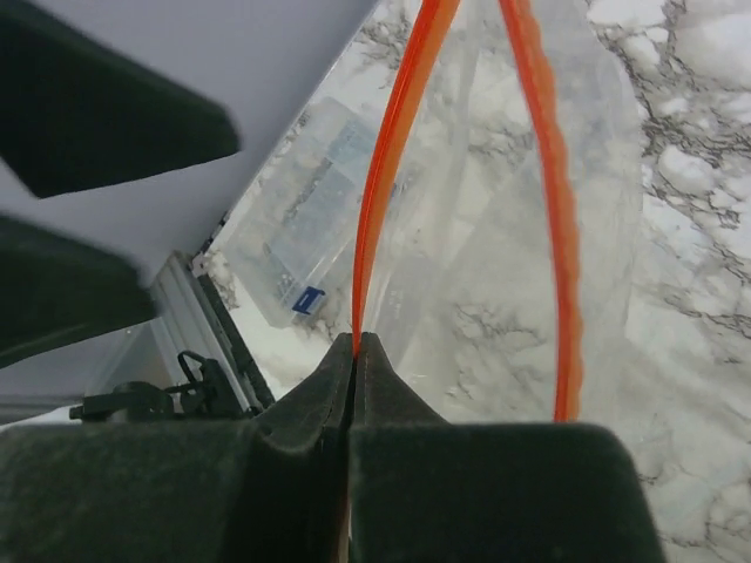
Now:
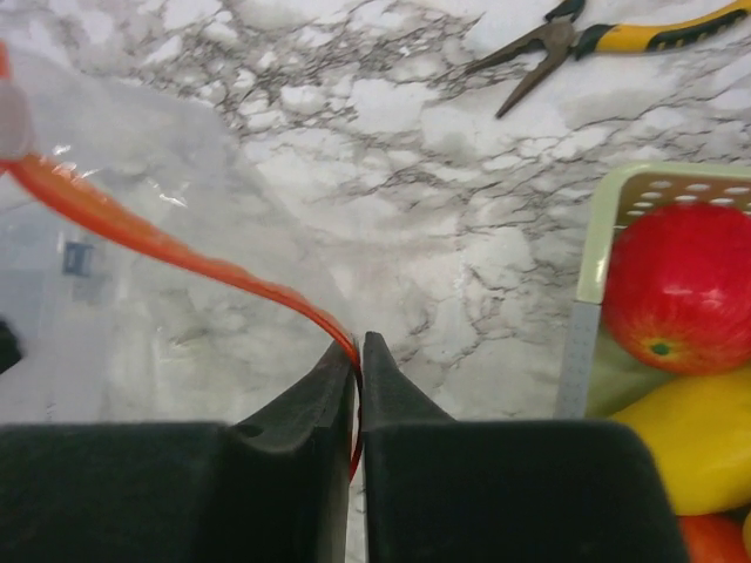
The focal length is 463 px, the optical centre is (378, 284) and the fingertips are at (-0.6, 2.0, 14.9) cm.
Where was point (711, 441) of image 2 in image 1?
out of view
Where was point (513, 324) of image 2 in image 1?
out of view
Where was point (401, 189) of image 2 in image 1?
[729, 336]
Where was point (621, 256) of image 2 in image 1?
out of view
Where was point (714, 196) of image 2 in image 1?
out of view
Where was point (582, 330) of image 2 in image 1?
out of view
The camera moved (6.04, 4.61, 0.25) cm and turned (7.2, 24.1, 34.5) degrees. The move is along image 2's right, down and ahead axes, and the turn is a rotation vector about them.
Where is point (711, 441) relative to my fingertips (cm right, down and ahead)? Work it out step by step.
Match in image 1: out of view, so can't triangulate
Estimated depth ≈ 20.7 cm
Right of the camera ≈ 15.1 cm
Down from the camera ≈ 7.2 cm
Offset = (right, down, depth) - fingertips = (15.1, 7.2, 20.7) - (-0.6, 2.0, 14.9) = (15.7, 5.2, 5.8) cm
Would closing now pinch that exact spot? no
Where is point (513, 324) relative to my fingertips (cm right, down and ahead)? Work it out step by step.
Match in image 1: out of view, so can't triangulate
Estimated depth ≈ 29.0 cm
Right of the camera = (x - centre x) × depth / focal length = (513 - 378) × 29.0 / 463 = 8.5 cm
Down from the camera = (y - centre y) × depth / focal length = (324 - 284) × 29.0 / 463 = 2.5 cm
Offset = (right, down, depth) - fingertips = (8.5, 2.5, 29.0) - (-0.6, 2.0, 14.9) = (9.1, 0.5, 14.1) cm
Would closing now pinch that exact spot? no
